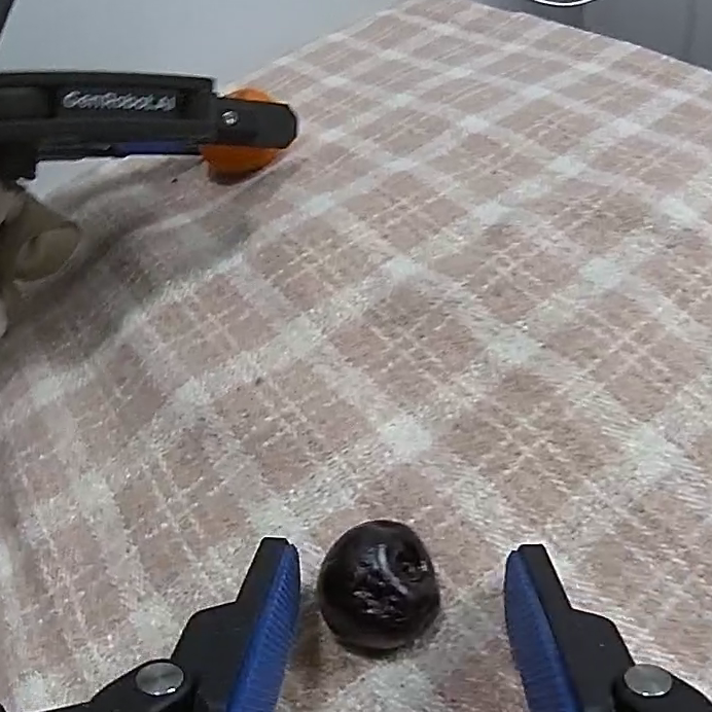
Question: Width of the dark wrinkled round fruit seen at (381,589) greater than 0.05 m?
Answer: No

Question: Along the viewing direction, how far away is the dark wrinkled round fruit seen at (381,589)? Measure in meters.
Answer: 0.117

